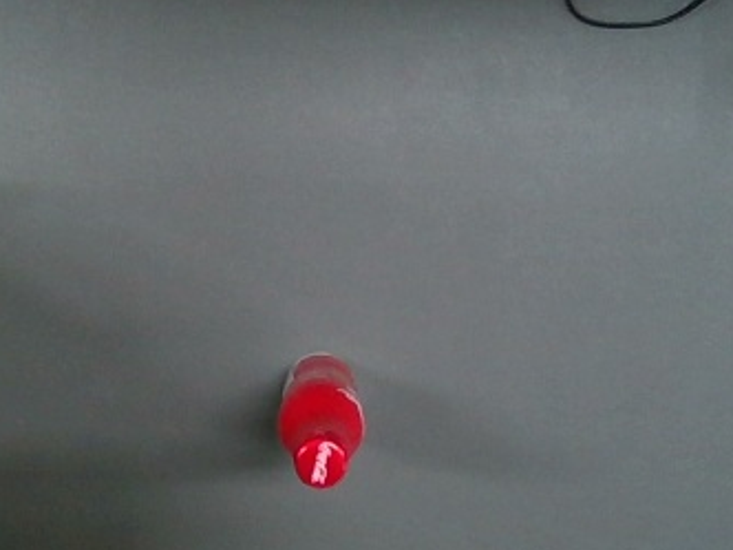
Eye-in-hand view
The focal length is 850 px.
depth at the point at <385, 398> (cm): 62.6
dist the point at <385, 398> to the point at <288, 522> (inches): 4.6
